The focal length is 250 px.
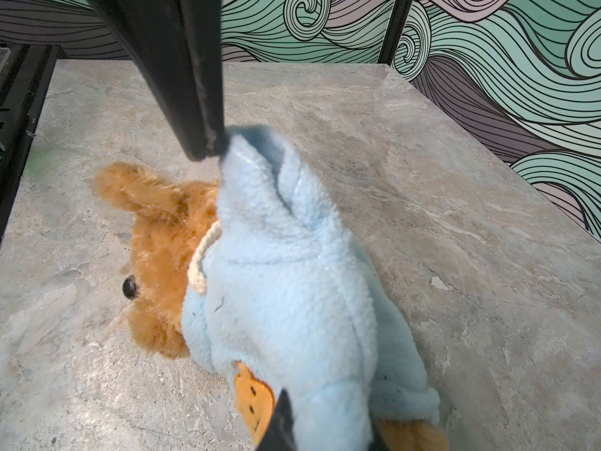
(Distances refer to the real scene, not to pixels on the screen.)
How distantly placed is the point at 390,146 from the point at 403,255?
22.1 cm

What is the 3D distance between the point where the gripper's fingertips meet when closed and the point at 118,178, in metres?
0.144

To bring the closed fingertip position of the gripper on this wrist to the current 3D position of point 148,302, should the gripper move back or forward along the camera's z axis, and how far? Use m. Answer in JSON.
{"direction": "forward", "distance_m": 0.060}

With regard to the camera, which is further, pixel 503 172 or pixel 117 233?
pixel 503 172

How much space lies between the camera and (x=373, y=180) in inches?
14.80

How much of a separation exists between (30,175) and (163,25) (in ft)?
1.195

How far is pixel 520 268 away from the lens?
30.5cm

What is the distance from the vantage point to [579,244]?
0.347m

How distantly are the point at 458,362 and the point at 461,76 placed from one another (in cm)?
57.8

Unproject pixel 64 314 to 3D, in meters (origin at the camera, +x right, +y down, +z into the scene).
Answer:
(-0.192, 0.068, 0.225)

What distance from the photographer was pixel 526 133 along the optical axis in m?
0.451

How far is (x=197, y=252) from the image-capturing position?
0.393ft

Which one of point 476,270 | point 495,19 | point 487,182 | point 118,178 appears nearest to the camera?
point 118,178

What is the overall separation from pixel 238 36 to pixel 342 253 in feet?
2.128

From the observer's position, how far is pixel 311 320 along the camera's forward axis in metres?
0.066

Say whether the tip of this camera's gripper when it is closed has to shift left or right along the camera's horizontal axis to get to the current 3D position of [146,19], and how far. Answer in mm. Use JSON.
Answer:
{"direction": "left", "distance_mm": 40}

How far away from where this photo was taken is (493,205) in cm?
37.5

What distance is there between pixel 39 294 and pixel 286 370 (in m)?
0.272

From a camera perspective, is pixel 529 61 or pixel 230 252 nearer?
pixel 230 252

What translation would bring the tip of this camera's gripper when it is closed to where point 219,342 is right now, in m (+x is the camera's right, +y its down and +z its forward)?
(-0.040, -0.004, 0.014)

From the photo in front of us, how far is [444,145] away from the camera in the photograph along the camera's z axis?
462 mm

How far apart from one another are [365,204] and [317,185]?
0.913 ft

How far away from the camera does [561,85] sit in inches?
15.51

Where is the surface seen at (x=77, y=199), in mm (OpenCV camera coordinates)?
(-239, -27, 295)

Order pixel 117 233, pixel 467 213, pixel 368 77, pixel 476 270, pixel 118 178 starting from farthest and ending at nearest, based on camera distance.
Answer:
1. pixel 368 77
2. pixel 467 213
3. pixel 476 270
4. pixel 117 233
5. pixel 118 178

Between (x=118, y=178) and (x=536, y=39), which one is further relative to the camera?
(x=536, y=39)

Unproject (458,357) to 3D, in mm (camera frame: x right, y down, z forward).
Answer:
(151, 118, 232)
